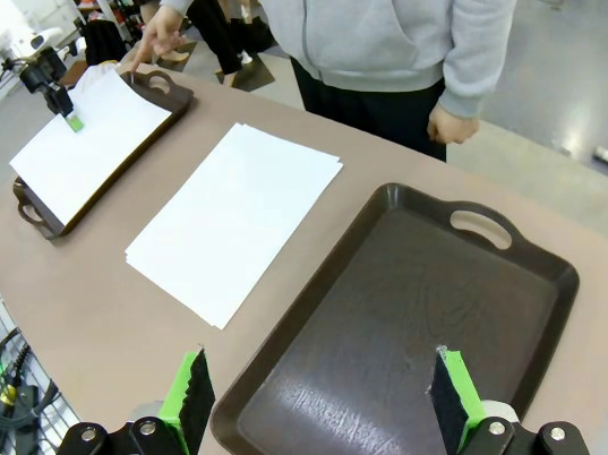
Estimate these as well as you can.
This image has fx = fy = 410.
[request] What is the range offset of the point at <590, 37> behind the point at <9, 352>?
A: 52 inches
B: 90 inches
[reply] A
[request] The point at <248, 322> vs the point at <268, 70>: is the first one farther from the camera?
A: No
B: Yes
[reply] A
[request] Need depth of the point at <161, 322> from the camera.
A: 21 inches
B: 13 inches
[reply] A
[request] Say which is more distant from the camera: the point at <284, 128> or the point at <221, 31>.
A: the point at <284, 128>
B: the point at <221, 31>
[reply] B
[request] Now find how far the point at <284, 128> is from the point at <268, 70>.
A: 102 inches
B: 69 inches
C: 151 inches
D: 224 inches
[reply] B
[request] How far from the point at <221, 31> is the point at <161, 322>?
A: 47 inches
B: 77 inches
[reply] B
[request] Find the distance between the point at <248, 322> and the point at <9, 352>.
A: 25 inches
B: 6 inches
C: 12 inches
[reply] A
